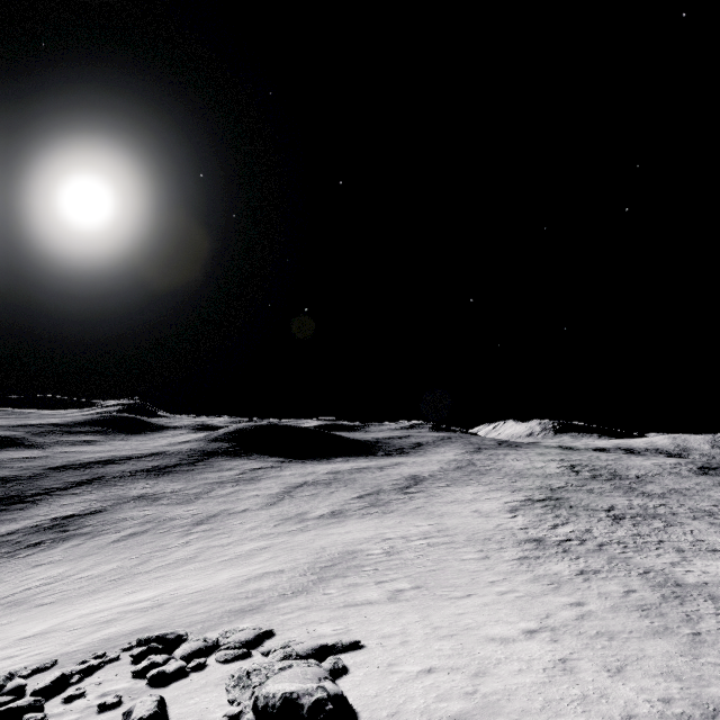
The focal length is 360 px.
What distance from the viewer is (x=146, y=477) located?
71375mm

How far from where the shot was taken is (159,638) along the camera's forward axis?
12.2m

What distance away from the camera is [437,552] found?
22.7 metres

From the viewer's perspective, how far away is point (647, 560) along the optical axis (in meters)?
19.0

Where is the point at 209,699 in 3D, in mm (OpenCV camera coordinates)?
(-3494, 7891, 8375)

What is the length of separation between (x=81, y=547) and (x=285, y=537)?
24.7 metres

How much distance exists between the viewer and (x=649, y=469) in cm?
6278

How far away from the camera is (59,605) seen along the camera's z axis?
898 inches

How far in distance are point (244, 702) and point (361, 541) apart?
21261 mm

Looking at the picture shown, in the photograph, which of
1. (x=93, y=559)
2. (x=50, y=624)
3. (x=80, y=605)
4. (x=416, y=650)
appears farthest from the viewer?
(x=93, y=559)

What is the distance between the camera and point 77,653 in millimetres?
13586

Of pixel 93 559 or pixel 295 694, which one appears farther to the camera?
pixel 93 559

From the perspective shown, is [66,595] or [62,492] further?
[62,492]

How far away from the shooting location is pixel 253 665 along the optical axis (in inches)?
351

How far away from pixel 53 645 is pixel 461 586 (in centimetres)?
1741

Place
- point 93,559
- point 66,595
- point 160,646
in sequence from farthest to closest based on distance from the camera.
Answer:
point 93,559
point 66,595
point 160,646

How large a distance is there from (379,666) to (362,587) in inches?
330

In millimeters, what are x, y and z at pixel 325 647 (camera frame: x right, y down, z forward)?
(-977, 8184, 10250)

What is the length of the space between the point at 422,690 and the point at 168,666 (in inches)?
292

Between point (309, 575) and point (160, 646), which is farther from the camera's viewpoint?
point (309, 575)

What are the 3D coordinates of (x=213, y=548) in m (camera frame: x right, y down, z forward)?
(-12.82, 16.46, 31.44)

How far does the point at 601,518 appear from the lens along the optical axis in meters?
32.5

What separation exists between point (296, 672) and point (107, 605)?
1912 centimetres
